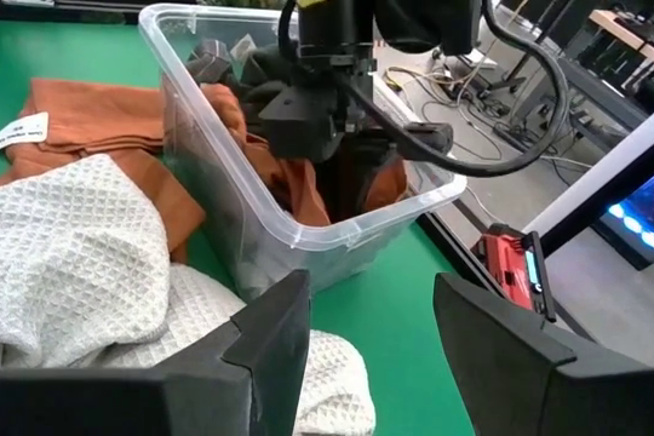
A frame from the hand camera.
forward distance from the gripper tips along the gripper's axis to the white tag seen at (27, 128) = 9.7 inches.
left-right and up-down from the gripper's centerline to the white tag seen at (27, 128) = 11.3 inches to the left; 0.4 inches up.
